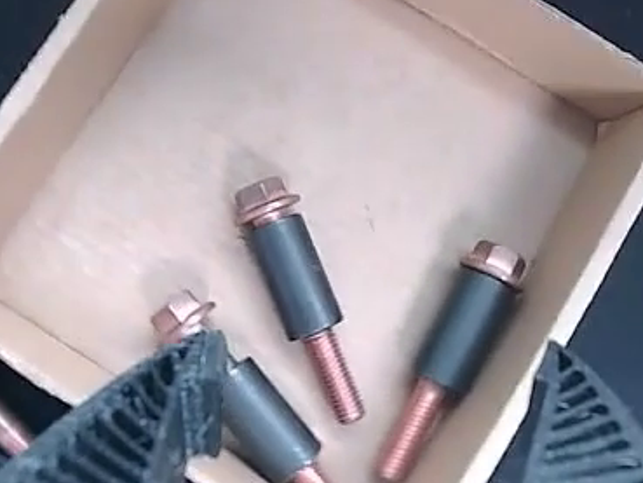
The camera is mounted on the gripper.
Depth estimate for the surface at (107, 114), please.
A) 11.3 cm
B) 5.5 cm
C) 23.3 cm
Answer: C) 23.3 cm
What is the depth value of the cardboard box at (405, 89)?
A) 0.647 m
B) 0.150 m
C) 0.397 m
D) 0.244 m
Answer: D) 0.244 m
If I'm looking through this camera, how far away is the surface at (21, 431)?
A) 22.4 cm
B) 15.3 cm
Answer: A) 22.4 cm
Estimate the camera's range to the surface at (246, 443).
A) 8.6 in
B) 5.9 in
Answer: A) 8.6 in
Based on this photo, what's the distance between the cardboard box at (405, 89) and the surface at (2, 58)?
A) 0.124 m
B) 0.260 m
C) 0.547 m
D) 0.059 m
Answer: A) 0.124 m
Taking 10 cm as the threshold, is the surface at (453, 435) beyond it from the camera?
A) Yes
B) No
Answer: A) Yes
